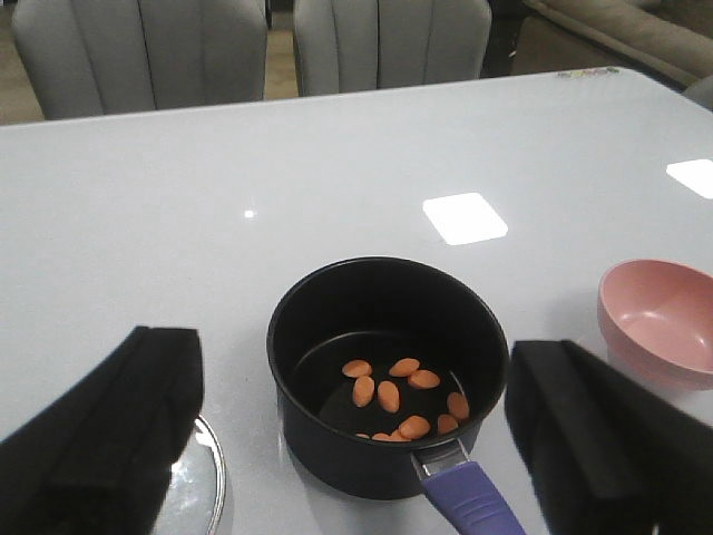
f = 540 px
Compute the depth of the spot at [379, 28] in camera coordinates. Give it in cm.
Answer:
128.1 centimeters
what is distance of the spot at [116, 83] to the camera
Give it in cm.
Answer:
114.4 centimeters
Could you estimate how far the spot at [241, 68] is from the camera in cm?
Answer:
115.3 centimeters
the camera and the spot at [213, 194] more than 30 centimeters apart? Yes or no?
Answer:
yes
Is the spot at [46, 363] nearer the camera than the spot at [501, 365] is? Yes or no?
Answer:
no
